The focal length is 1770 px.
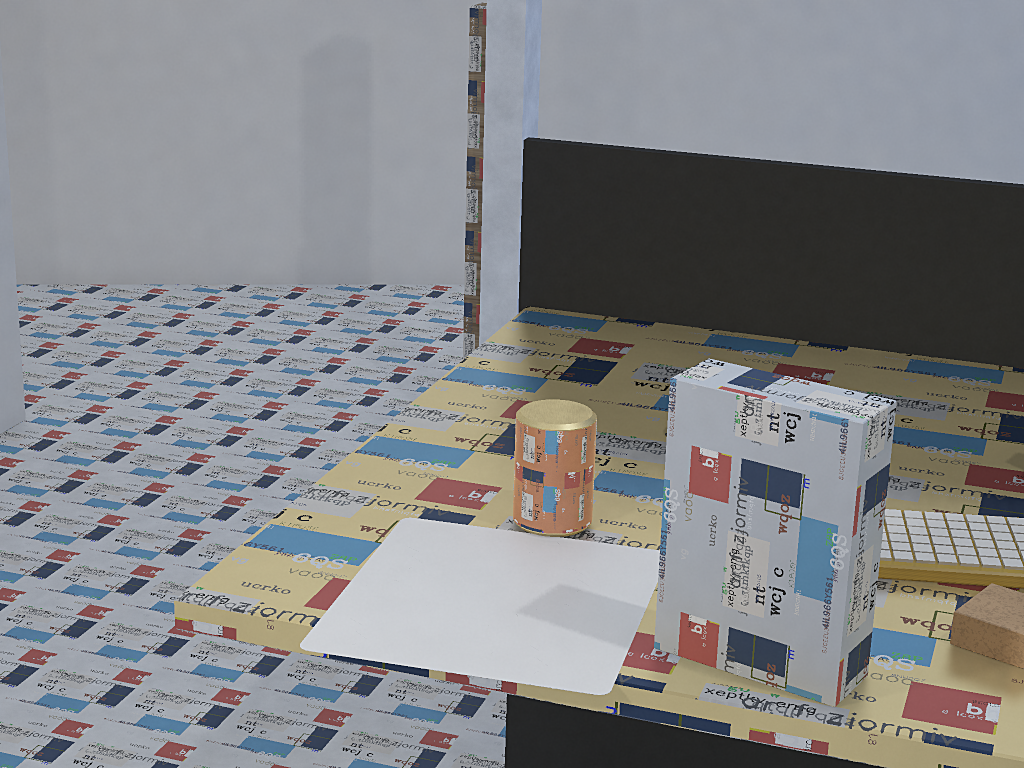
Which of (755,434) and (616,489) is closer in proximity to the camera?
(755,434)

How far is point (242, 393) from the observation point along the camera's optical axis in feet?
13.769

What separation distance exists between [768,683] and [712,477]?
168mm

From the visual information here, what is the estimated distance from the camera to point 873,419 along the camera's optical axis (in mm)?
1275

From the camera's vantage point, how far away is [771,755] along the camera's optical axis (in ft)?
7.850

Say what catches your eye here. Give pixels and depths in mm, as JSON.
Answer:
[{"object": "can", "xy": [554, 467], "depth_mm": 1591}]

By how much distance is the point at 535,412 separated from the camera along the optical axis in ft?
5.279

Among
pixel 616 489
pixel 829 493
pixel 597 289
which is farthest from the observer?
pixel 597 289

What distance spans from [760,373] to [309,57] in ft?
12.144

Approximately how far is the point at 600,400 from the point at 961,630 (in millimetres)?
630

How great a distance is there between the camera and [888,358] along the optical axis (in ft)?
7.030

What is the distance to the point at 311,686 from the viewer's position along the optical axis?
2878mm

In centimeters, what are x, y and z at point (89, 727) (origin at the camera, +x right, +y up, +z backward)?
(-65.5, -53.2, -273.8)

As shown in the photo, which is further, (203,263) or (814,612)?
(203,263)

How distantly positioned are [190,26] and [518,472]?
3.480 m

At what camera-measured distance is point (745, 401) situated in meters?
1.310

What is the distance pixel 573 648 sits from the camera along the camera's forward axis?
4.639 feet

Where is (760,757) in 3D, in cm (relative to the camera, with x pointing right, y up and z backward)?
(33.7, -50.7, -239.9)
